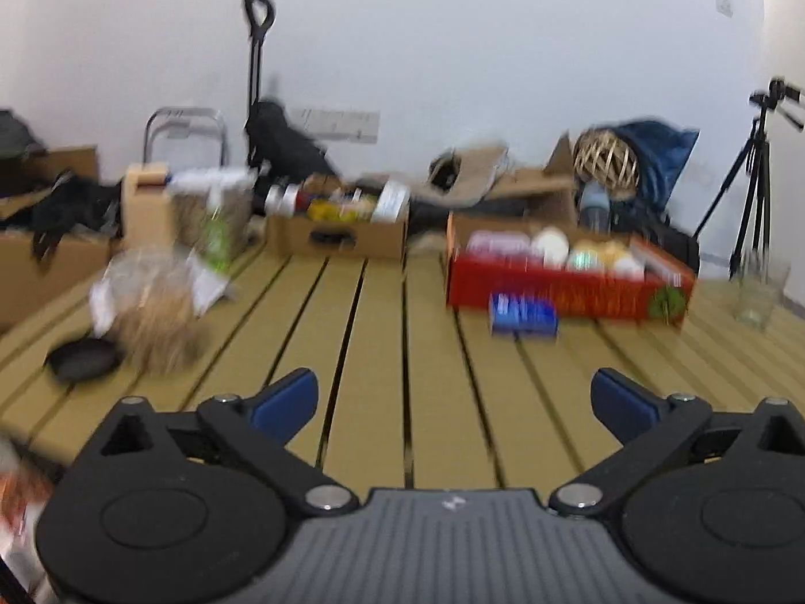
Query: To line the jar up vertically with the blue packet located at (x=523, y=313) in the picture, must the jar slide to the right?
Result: yes
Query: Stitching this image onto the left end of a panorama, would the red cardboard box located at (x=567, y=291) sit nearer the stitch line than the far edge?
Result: yes
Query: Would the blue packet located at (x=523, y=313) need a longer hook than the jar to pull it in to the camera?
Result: yes
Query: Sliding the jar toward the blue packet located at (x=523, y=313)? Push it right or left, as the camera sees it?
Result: right
